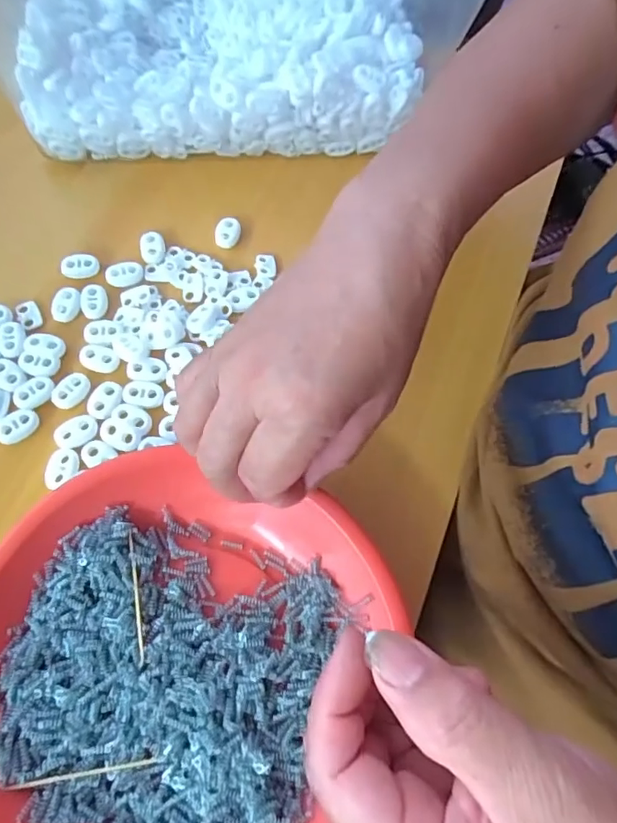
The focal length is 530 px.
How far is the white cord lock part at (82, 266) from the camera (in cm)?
32.2
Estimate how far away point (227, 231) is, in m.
0.34
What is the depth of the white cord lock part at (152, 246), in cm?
33.0
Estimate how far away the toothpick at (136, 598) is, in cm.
24.4
